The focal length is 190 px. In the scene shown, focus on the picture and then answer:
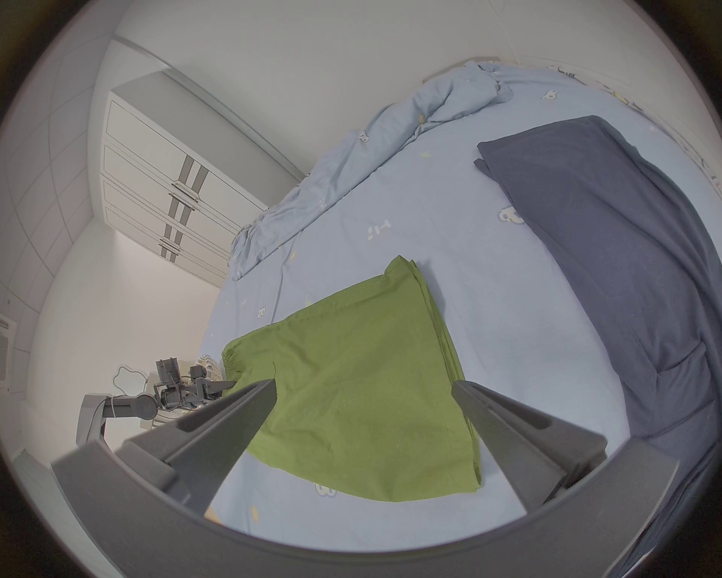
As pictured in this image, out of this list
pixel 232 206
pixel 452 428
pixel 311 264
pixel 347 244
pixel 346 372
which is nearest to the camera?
pixel 452 428

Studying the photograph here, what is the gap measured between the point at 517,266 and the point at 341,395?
25.8 centimetres

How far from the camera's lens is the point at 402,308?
0.776 feet

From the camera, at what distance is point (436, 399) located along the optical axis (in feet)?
0.547

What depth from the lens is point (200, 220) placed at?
4.012 feet

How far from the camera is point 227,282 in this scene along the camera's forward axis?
1.124 m

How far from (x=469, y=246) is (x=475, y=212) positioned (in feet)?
0.196

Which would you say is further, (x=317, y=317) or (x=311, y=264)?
(x=311, y=264)

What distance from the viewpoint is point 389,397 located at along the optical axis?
0.642 ft

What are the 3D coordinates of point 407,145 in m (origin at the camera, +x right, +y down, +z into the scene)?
(0.132, -0.397, 0.460)

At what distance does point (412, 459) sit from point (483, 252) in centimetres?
23.4

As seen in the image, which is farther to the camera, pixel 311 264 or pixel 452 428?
pixel 311 264

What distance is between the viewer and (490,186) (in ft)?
0.781

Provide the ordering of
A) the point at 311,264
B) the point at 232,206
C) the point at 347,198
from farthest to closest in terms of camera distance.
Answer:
the point at 232,206
the point at 347,198
the point at 311,264

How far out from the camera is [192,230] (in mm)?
1305

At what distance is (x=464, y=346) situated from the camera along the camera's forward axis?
0.179 metres

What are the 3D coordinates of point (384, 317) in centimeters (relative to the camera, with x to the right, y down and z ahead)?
(3.1, 3.6, 24.7)

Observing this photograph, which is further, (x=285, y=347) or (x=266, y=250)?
(x=266, y=250)

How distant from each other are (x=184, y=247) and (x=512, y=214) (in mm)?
2285

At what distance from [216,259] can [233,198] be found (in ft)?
2.781

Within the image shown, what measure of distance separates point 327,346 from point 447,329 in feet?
0.554

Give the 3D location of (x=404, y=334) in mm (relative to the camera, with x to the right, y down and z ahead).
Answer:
(51, 52, 221)

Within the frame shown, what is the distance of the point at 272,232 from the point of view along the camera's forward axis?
0.729 m
